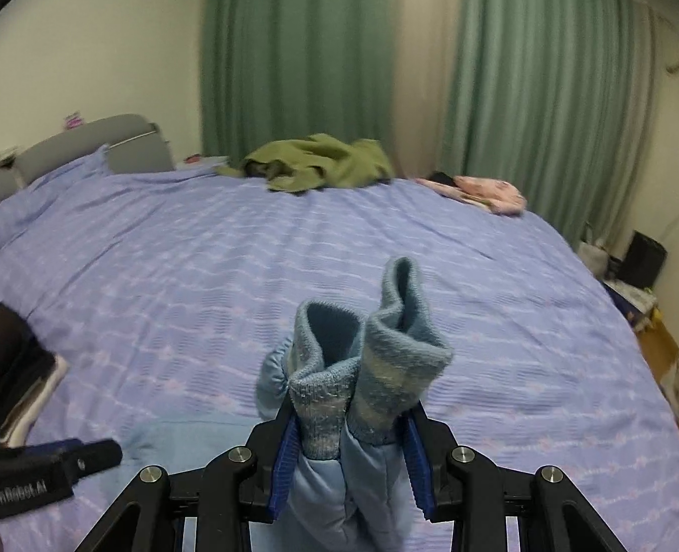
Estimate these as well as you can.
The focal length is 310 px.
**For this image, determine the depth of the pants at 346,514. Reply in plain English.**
The pants at 346,514 sits about 8.8 cm away.

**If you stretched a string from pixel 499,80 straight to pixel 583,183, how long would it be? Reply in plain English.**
It's about 92.7 cm.

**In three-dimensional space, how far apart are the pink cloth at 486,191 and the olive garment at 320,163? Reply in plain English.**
About 65.4 cm, straight-line.

